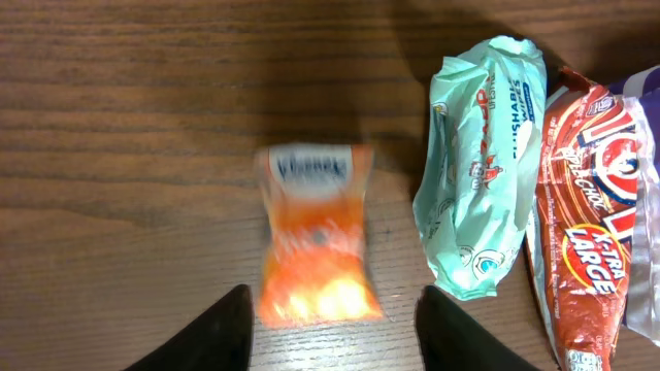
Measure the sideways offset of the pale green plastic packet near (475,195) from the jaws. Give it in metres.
right 0.059 m
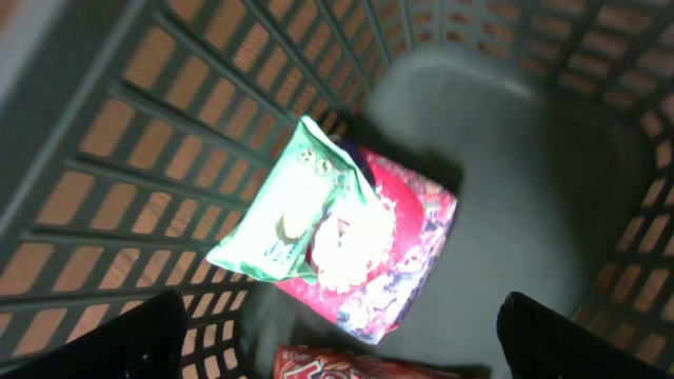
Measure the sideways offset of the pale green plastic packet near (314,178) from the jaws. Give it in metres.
left 0.017 m
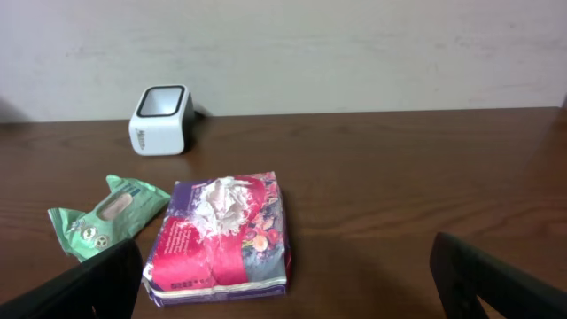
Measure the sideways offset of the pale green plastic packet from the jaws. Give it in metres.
left 0.190 m
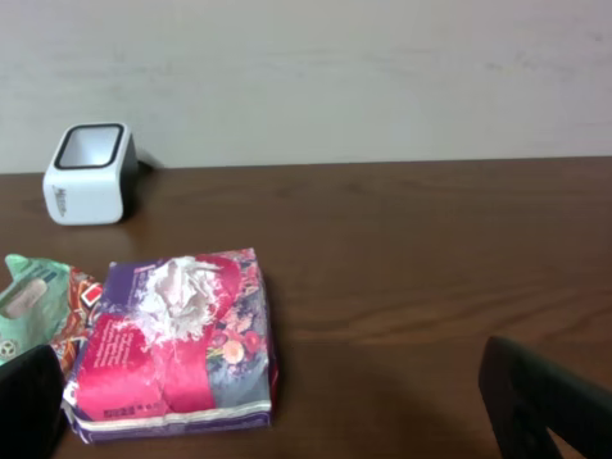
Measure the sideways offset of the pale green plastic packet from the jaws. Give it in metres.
left 0.172 m
